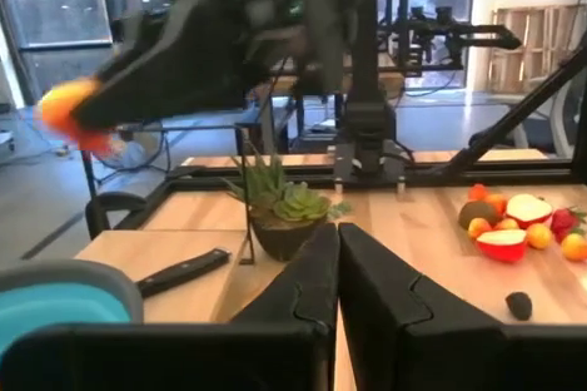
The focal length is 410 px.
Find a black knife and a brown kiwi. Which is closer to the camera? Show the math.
Black knife: pixel (182, 272), depth ≈ 41.6 cm
Brown kiwi: pixel (476, 209), depth ≈ 56.6 cm
Comparison: 41.6 < 56.6
Closer: black knife
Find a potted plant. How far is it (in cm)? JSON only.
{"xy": [290, 209], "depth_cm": 51.0}
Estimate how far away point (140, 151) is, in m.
3.082
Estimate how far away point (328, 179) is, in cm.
72.9
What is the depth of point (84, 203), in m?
2.684
